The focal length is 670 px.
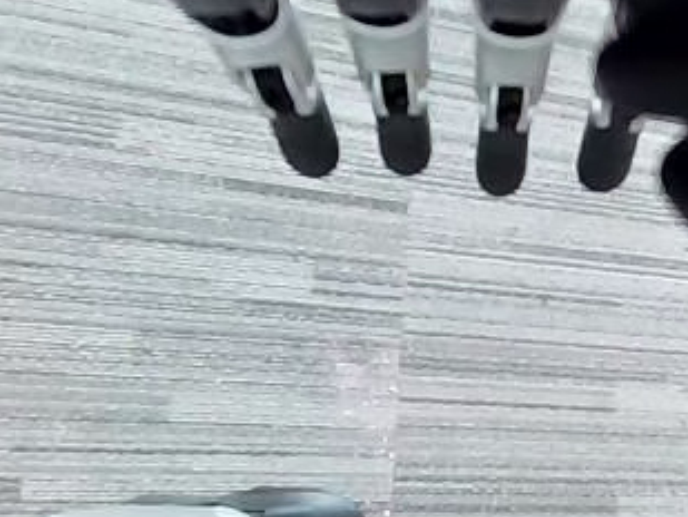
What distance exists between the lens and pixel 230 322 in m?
0.616

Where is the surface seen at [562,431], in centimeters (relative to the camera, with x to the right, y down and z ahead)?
(20.5, 16.5, 60.3)

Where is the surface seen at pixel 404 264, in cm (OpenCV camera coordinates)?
(5.7, 0.5, 63.7)

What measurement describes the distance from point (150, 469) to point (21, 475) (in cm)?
9.2

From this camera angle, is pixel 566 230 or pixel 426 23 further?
pixel 566 230

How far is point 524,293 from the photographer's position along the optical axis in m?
0.635

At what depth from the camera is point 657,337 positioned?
0.630 meters

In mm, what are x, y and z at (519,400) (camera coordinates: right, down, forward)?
(164, 134, 609)

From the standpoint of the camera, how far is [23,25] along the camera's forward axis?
68.4cm

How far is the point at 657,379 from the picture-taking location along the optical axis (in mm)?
619

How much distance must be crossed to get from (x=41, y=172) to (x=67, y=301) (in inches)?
4.55

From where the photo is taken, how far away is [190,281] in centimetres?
62.3

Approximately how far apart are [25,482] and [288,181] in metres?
0.321

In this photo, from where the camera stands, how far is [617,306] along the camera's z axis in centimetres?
63.6

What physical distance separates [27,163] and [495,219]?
40.9 centimetres

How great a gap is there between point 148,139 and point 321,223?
0.546ft

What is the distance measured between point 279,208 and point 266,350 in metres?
0.131

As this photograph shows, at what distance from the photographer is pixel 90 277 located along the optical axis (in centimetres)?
62.2

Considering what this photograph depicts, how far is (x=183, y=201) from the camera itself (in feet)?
2.109

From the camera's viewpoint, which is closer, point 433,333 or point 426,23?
point 426,23
